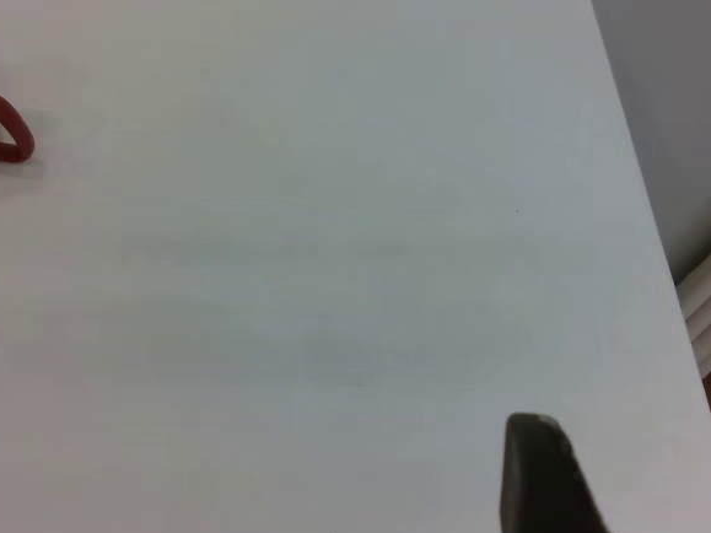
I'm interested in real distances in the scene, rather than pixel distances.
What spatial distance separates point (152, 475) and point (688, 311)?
1.074 m

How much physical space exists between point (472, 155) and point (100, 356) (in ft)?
1.031

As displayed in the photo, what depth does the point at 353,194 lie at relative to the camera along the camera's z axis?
0.561 meters

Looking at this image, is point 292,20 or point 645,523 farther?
point 292,20

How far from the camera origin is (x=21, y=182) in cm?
54.0

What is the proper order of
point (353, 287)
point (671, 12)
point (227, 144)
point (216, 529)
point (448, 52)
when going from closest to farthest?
point (216, 529) < point (353, 287) < point (227, 144) < point (448, 52) < point (671, 12)

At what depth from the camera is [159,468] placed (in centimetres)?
44.7

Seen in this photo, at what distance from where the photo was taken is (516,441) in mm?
115

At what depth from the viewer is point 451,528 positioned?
17.51 inches

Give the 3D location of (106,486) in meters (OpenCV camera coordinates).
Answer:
(-0.145, 0.129, 0.439)

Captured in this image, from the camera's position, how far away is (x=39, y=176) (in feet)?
1.786

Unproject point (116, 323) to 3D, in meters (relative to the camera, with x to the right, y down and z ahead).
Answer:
(-0.157, 0.037, 0.491)

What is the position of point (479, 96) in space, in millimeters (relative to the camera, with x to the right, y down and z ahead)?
(103, -142, 624)

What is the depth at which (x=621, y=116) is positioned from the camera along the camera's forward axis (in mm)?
625

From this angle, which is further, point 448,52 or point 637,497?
point 448,52

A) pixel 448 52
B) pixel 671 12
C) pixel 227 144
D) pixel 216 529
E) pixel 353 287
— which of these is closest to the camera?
pixel 216 529

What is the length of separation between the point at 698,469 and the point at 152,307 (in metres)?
0.365

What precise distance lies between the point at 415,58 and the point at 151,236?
0.900 feet

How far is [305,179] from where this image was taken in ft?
1.853

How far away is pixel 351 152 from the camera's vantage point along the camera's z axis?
1.909 feet

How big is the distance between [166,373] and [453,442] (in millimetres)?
187

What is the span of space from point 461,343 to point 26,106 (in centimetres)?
37.4
